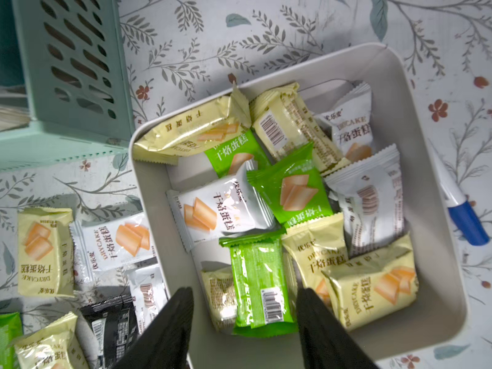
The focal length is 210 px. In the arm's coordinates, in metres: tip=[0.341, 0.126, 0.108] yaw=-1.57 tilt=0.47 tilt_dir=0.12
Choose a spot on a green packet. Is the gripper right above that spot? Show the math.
Green packet: at (289, 183)
Where the gripper would land: (253, 251)
Error right in the picture ≈ 0.026 m
Error up in the picture ≈ 0.049 m
Picture right, in the arm's axes = (cos(yaw), sin(yaw)) = (cos(-1.57), sin(-1.57)) = (0.001, -1.000)
Picture up, in the arm's axes = (-sin(yaw), cos(yaw)) = (1.000, 0.001)
Move = error right · picture right + error up · picture up = 0.026 · (0.001, -1.000) + 0.049 · (1.000, 0.001) = (0.049, -0.026) m
New position = tip + move = (0.341, 0.126) + (0.049, -0.026) = (0.390, 0.100) m
Distance to move = √(0.049² + (-0.026)²) = 0.055 m
Lined up (within 0.02 m)? 0.055 ≥ 0.02, so no
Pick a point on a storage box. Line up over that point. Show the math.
Storage box: at (426, 323)
Where the gripper would land: (253, 251)
Error right in the picture ≈ 0.120 m
Error up in the picture ≈ -0.039 m
Picture right, in the arm's axes = (cos(yaw), sin(yaw)) = (cos(-1.57), sin(-1.57)) = (0.001, -1.000)
Picture up, in the arm's axes = (-sin(yaw), cos(yaw)) = (1.000, 0.001)
Move = error right · picture right + error up · picture up = 0.120 · (0.001, -1.000) + (-0.039) · (1.000, 0.001) = (-0.039, -0.120) m
New position = tip + move = (0.341, 0.126) + (-0.039, -0.120) = (0.302, 0.006) m
Distance to move = √((-0.039)² + (-0.120)²) = 0.126 m
Lined up before the move (within 0.02 m)? 0.126 ≥ 0.02, so no
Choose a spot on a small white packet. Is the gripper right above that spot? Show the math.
Small white packet: at (365, 185)
Where the gripper would land: (253, 251)
Error right in the picture ≈ 0.081 m
Error up in the picture ≈ 0.049 m
Picture right, in the arm's axes = (cos(yaw), sin(yaw)) = (cos(-1.57), sin(-1.57)) = (0.001, -1.000)
Picture up, in the arm's axes = (-sin(yaw), cos(yaw)) = (1.000, 0.001)
Move = error right · picture right + error up · picture up = 0.081 · (0.001, -1.000) + 0.049 · (1.000, 0.001) = (0.049, -0.081) m
New position = tip + move = (0.341, 0.126) + (0.049, -0.081) = (0.390, 0.045) m
Distance to move = √(0.049² + (-0.081)²) = 0.095 m
Lined up (within 0.02 m)? 0.095 ≥ 0.02, so no
